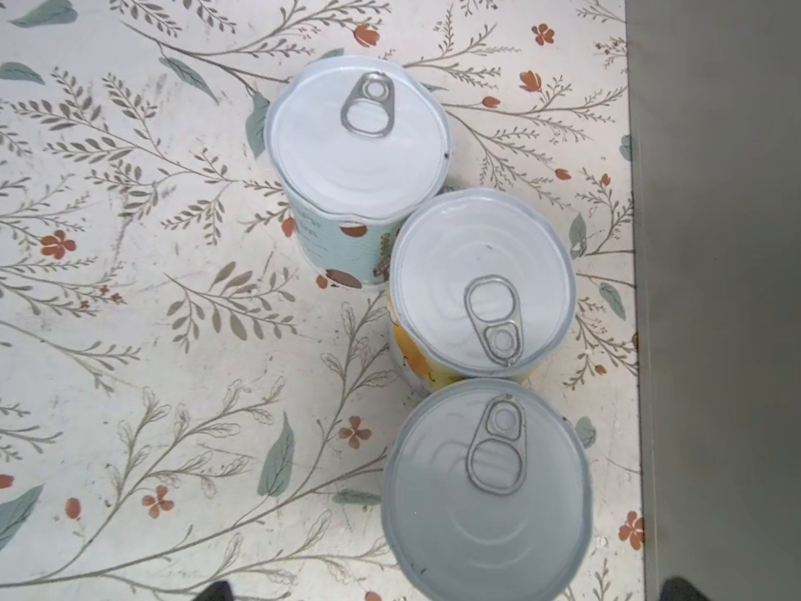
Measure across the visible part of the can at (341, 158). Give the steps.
True size ≈ 7.0 cm
Opposite edges: (267, 114), (418, 204)
Size in the image = √((418 − 267)² + (204 − 114)²) = 176 px
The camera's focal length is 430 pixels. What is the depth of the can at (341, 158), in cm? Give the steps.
Distance from the camera = focal length × true size ÷ size in the image = 430 × 7.0 ÷ 176 = 17.1 cm
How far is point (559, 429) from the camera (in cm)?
15.7
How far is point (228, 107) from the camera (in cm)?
24.0
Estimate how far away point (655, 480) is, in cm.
20.9
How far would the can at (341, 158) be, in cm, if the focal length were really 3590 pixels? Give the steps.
Distance from the camera = focal length × true size ÷ size in the image = 3590 × 7.0 ÷ 176 = 142.8 cm
